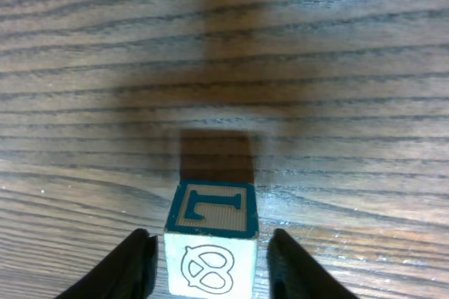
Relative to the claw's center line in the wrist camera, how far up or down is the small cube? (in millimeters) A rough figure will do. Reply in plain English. That's 11 millimeters up, gripper frame.
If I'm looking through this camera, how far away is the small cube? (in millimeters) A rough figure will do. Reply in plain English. Roughly 89 millimeters from the viewpoint.
